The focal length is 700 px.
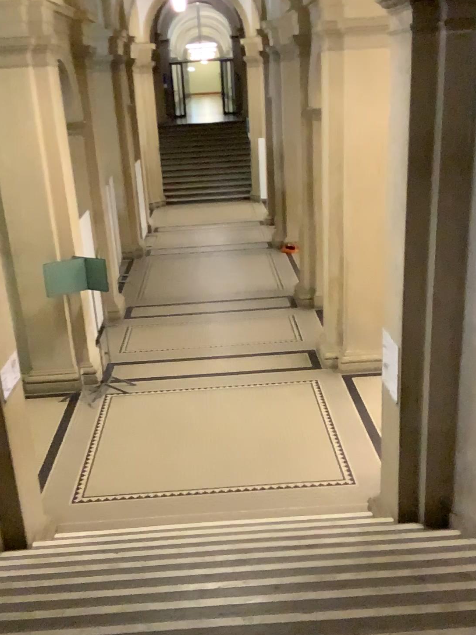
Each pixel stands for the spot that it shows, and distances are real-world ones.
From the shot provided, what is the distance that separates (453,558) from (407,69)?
2.95 m

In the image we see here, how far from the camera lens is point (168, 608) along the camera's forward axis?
329 cm

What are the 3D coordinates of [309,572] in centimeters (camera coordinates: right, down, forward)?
(39, 139, 381)

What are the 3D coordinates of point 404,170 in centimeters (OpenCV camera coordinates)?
(108, -95, 453)

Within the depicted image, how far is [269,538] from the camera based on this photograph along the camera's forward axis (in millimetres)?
4762

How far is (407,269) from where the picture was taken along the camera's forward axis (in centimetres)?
463

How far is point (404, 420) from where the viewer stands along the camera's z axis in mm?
4897

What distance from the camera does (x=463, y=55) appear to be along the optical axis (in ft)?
13.4

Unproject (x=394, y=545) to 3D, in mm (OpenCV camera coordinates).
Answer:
(970, 1412, 4314)

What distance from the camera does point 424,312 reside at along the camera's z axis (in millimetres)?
4681

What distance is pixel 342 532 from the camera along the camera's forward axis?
4.80 metres

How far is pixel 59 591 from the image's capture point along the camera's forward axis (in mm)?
3729

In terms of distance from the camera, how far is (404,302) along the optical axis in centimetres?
470
